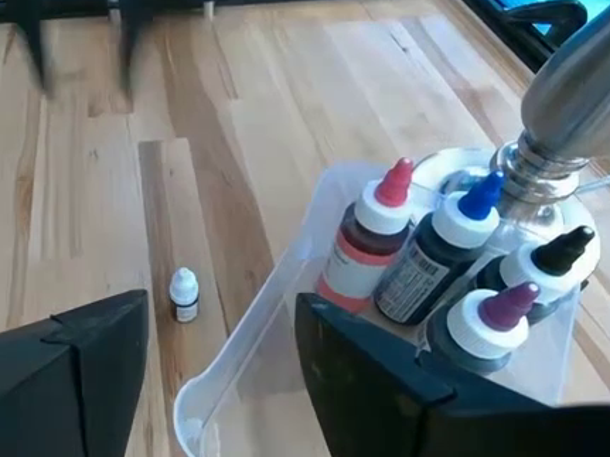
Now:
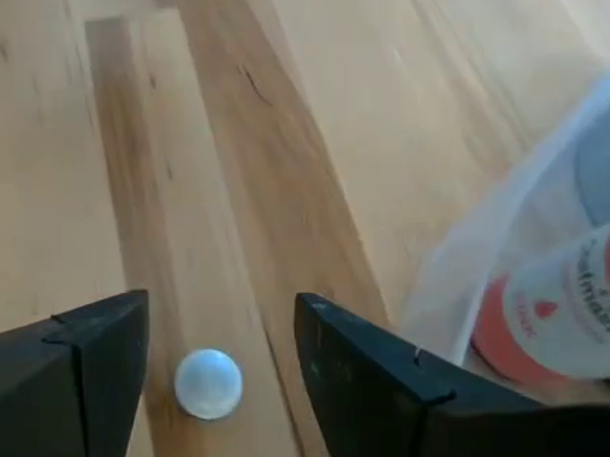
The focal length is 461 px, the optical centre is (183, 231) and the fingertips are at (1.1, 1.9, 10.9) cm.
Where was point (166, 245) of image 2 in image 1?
[171, 246]
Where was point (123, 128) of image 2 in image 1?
[154, 194]
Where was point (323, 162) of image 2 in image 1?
[254, 212]
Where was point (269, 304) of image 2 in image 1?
[220, 275]
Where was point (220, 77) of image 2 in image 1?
[206, 172]
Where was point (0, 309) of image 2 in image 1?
[88, 272]
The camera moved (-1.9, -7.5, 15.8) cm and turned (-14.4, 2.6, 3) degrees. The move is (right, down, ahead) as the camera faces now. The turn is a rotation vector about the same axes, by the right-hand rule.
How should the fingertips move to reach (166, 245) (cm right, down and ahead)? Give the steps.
In image 1: (171, 246)
Lens distortion: small
Corrected for the turn = (171, 246) rotated by (14.4, -2.6, -3) degrees = (147, 130)
Shift in y = 130 − 245 = -115 px
Pixels from centre = 130 − 231 = -101 px
Depth = (focal length × move down − pixels from centre × move ahead) ÷ shift = (461 × (-7.5) − (-101) × 15.8) ÷ (-115) = (-3457.5 − (-1595.8)) ÷ (-115) = -1861.7 ÷ (-115) = 16.2 cm
Right of the camera = (x − centre x) × depth ÷ focal length = (166 − 183) × 16.2 ÷ 461 = -0.6 cm
Down from the camera = (y − centre y) × depth ÷ focal length = (245 − 231) × 16.2 ÷ 461 = 0.5 cm
From the fingertips = (right, down, depth) − fingertips = (-0.6, 0.5, 16.2) − (1.1, 1.9, 10.9) = (-1.7, -1.4, 5.3) cm
Is that point where the fingertips would close? no
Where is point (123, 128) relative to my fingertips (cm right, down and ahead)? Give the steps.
In image 1: (154, 194)
Lens distortion: small
Corrected for the turn = (154, 194) rotated by (14.4, -2.6, -3) degrees = (126, 74)
Shift in y = 74 − 128 = -54 px
Pixels from centre = 74 − 231 = -157 px
Depth = (focal length × move down − pixels from centre × move ahead) ÷ shift = (461 × (-7.5) − (-157) × 15.8) ÷ (-54) = (-3457.5 − (-2480.6)) ÷ (-54) = -976.9 ÷ (-54) = 18.1 cm
Right of the camera = (x − centre x) × depth ÷ focal length = (123 − 183) × 18.1 ÷ 461 = -2.4 cm
Down from the camera = (y − centre y) × depth ÷ focal length = (128 − 231) × 18.1 ÷ 461 = -4.0 cm
From the fingertips = (right, down, depth) − fingertips = (-2.4, -4.0, 18.1) − (1.1, 1.9, 10.9) = (-3.5, -5.9, 7.2) cm
Is that point where the fingertips would close? no
